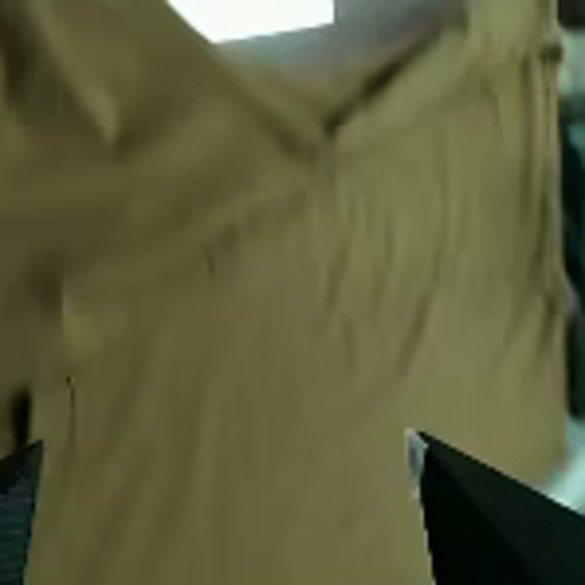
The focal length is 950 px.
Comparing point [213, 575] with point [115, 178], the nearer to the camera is point [115, 178].
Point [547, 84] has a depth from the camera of 74 cm.
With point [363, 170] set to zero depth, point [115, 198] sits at -16 cm.
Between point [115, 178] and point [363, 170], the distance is 19 cm.
